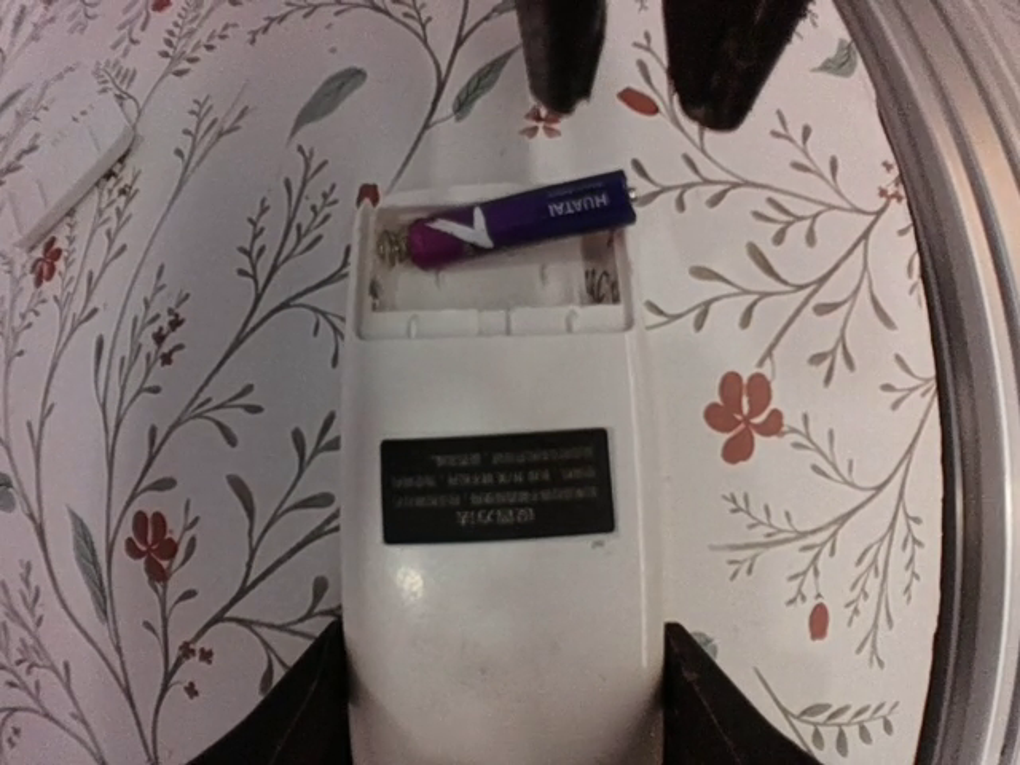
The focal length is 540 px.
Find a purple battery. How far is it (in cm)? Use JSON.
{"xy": [585, 206], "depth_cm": 9.6}
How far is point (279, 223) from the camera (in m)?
0.114
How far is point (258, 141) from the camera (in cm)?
12.0
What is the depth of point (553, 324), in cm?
9.4
